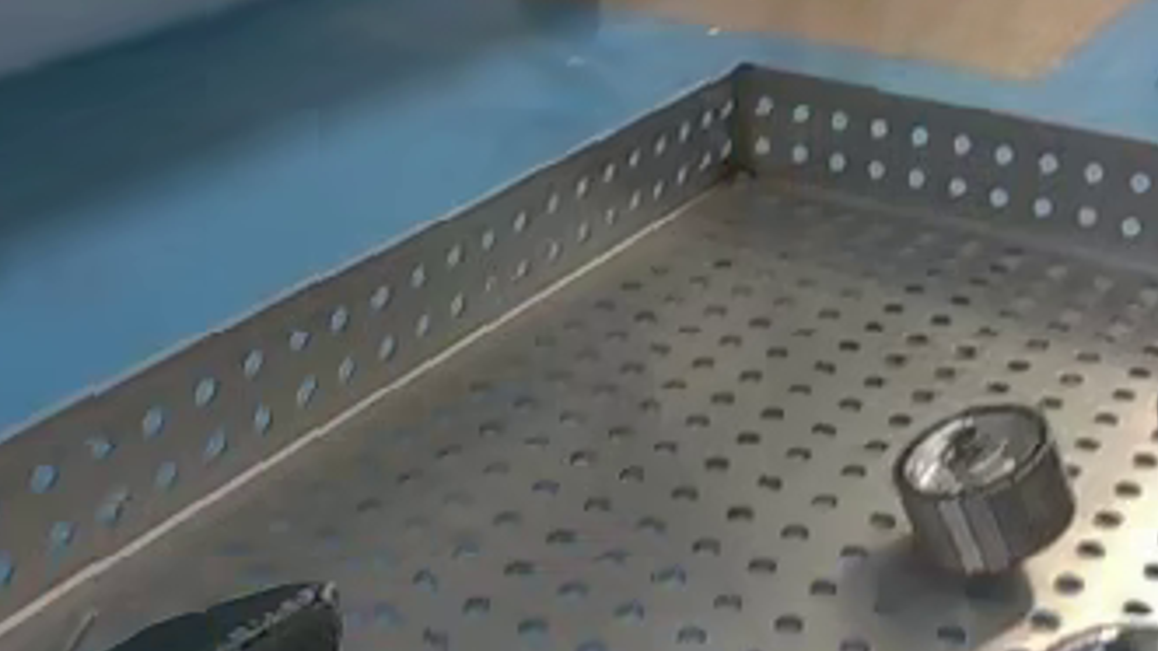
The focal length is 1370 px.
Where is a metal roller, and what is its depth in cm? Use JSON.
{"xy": [984, 491], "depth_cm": 27.9}
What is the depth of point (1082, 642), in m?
0.241
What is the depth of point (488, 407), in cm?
36.0
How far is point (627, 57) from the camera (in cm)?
60.2
